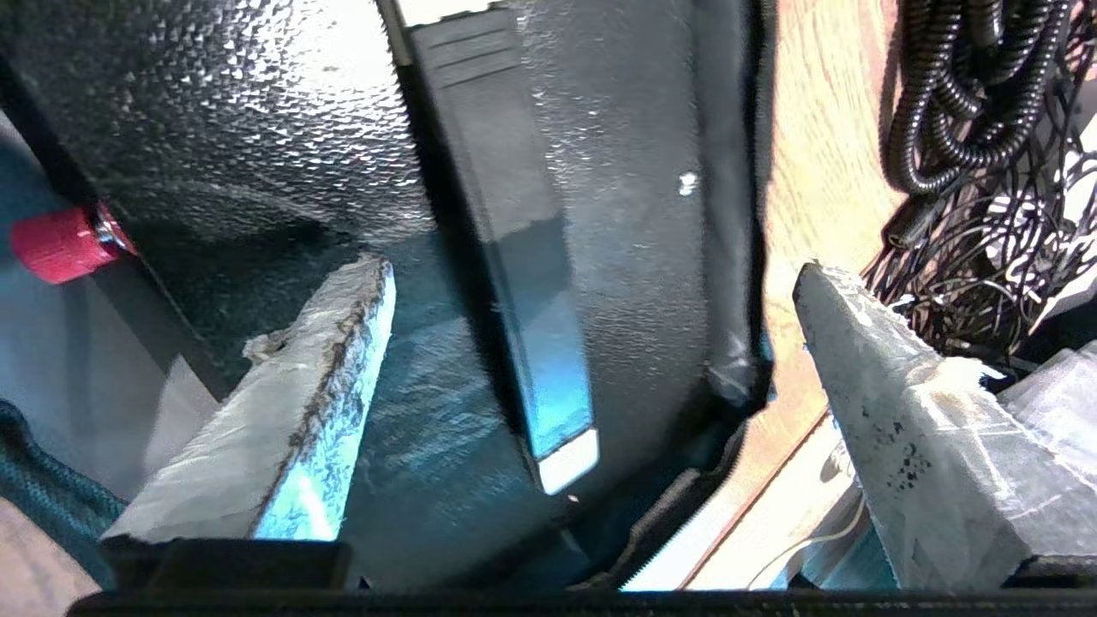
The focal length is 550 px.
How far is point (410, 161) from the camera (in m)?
0.24
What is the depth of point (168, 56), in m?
0.19
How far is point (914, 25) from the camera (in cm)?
41.8
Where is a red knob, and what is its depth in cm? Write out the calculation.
Location: (55, 244)
Edges: (63, 210), (82, 276)
Size in pixels = √((82 − 63)² + (276 − 210)²) = 69 px
True size ≈ 2.4 cm
Depth = focal length × true size / size in pixels = 550 × 2.4 / 69 = 19.1 cm
